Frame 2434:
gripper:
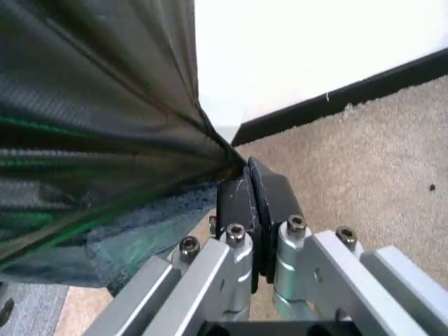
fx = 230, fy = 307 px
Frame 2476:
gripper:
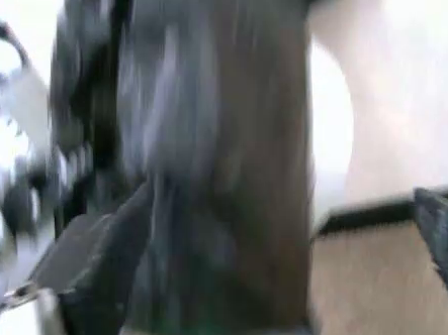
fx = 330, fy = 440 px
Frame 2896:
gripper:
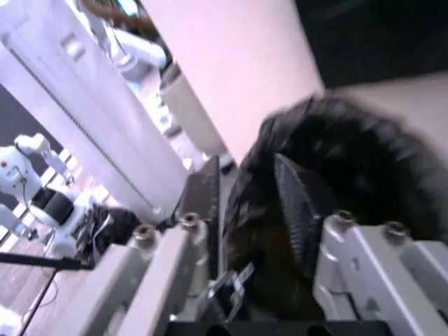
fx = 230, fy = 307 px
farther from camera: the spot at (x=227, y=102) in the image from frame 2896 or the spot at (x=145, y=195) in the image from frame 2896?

the spot at (x=145, y=195) in the image from frame 2896

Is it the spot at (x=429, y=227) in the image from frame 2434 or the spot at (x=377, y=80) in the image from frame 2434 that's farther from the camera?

the spot at (x=377, y=80) in the image from frame 2434

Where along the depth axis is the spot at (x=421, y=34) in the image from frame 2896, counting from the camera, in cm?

roughly 33 cm

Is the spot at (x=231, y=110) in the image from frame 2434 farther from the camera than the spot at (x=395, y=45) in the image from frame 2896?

yes

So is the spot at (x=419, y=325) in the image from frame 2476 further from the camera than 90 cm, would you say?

no

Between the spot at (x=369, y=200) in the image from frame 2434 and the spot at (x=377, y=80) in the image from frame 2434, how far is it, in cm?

roughly 23 cm

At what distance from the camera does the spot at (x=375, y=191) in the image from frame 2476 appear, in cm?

roughly 67 cm

